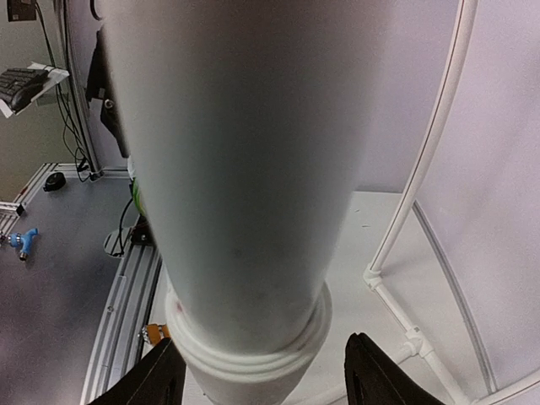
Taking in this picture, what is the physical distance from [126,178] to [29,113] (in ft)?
2.529

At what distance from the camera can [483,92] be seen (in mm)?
557

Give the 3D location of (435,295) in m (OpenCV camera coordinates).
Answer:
(0.415, 0.223, 0.596)

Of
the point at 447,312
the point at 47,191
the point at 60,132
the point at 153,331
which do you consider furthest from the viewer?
the point at 60,132

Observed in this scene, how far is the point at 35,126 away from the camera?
105.9 cm

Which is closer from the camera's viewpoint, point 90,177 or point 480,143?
point 480,143

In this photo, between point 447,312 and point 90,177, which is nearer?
point 447,312

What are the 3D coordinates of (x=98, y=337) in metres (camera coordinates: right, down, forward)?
(-0.320, 0.258, 0.459)

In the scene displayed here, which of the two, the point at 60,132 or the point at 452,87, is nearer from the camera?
the point at 452,87

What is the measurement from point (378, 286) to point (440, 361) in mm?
216

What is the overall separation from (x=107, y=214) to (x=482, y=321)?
0.995m

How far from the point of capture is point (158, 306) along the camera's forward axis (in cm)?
54.2

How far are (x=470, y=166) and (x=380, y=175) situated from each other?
1.003 feet

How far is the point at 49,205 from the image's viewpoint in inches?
28.35

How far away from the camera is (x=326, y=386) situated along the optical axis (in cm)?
44.2

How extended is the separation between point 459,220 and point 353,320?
41.1cm

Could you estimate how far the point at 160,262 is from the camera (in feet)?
2.046

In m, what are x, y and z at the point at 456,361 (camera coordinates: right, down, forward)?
(0.409, 0.337, 0.463)

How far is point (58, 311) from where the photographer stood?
483 millimetres

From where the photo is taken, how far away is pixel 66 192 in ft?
2.533

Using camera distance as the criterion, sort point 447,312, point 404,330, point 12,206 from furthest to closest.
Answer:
point 12,206
point 447,312
point 404,330

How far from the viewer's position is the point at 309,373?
0.461m

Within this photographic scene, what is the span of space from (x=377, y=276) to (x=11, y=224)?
102.2 cm
